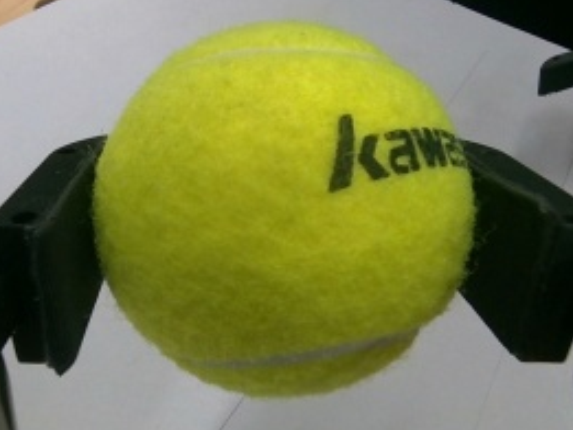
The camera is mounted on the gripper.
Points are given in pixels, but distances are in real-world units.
**What is the Euclidean distance between the spot at pixel <538, 306> and the spot at pixel <295, 332>?**
I get 1.7 inches.

**Is the spot at pixel <262, 152> at less than 1.4 inches from the camera?**
no

**How far off is the spot at pixel <165, 49> from whoever took this picture?**
About 13.8 inches.

**Give me the depth of the spot at pixel <7, 123>.**
Somewhere near 10.9 inches.

**Which one is more distant from the lens: the spot at pixel <45, 380> or the spot at pixel <295, 332>?**
I think the spot at pixel <45, 380>.

**what depth is the spot at pixel <538, 306> at**
About 3.3 inches.

